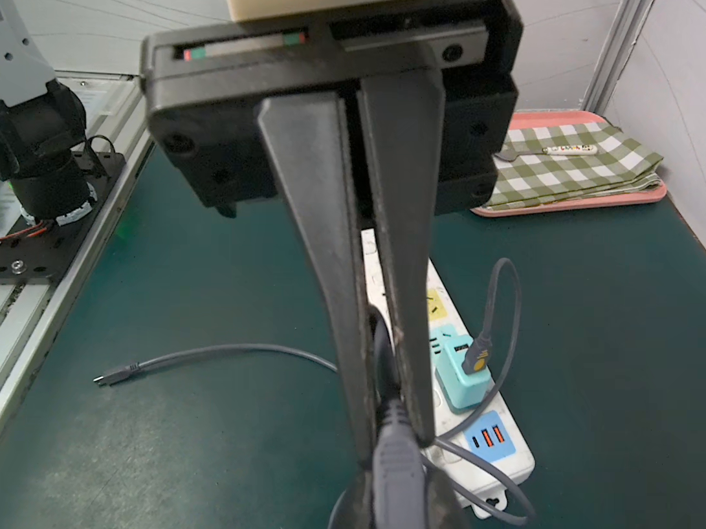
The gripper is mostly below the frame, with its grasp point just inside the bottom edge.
> Give the along-axis distance from the fingertip plane to the teal adapter at (462, 384). Answer in inches. Digits only.
8
> How far left/right must the TCP travel to sit in line with the teal adapter at (462, 384) (inches)? Digits only. Use signs: + is right.
2
